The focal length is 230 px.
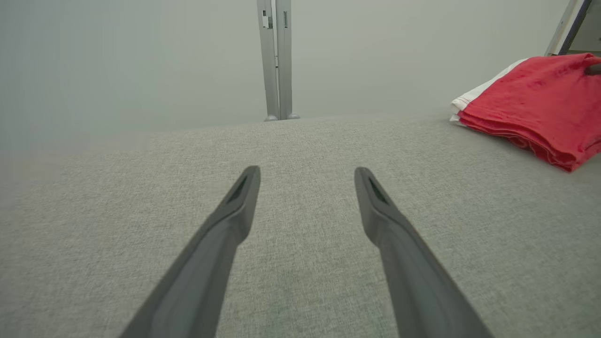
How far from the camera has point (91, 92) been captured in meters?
0.535

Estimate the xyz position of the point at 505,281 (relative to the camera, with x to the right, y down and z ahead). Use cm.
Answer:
(13.3, 7.8, 14.1)

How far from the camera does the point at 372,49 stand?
2.089ft

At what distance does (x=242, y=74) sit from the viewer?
59.7 cm

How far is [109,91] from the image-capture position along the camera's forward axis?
54.4cm

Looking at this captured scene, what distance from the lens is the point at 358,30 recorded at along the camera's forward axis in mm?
600

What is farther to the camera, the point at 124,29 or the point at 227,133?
the point at 124,29

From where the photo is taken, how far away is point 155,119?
60.8cm

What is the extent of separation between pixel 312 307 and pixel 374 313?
0.117 ft

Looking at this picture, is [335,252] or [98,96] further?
[98,96]

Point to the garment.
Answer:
(530,103)

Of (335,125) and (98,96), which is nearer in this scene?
(335,125)

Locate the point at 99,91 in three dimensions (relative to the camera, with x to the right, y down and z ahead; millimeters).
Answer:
(-488, -170, 538)

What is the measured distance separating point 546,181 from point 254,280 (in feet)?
0.965

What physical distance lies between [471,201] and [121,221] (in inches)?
11.64

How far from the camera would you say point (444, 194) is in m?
0.204

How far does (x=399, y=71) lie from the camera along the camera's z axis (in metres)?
0.693

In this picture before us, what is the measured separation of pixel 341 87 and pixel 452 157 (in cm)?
48.1
